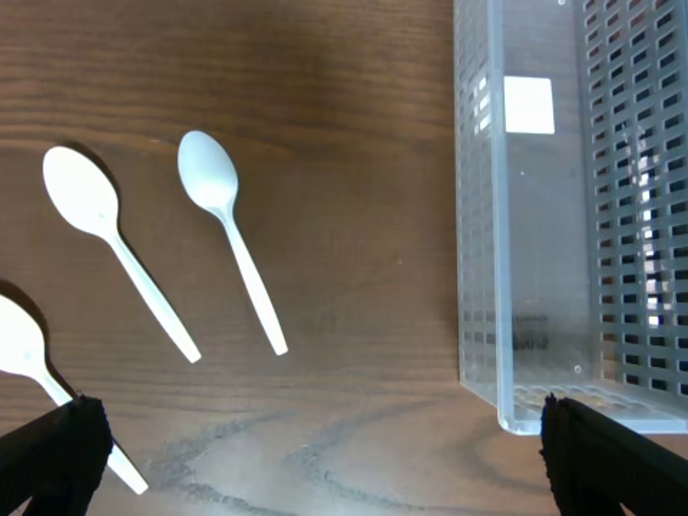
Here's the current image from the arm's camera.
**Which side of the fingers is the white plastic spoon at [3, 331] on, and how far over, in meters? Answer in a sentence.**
Lining my fingers up with the white plastic spoon at [3, 331] takes a sideways move of 0.202 m to the left.

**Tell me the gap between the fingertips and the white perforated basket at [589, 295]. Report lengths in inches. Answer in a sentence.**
From the fingertips, the distance to the white perforated basket at [589, 295] comes to 12.6 in.

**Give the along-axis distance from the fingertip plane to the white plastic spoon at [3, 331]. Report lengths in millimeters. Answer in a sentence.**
The forward offset of the white plastic spoon at [3, 331] from the gripper's fingertips along the gripper's axis is 172 mm.

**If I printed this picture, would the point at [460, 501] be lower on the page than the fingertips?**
Yes.

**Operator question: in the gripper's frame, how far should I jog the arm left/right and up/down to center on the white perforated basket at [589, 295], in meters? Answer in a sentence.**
To line the gripper up with the white perforated basket at [589, 295] in its own frame, it should move 0.201 m to the right and 0.105 m down.

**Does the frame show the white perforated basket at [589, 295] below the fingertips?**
No.

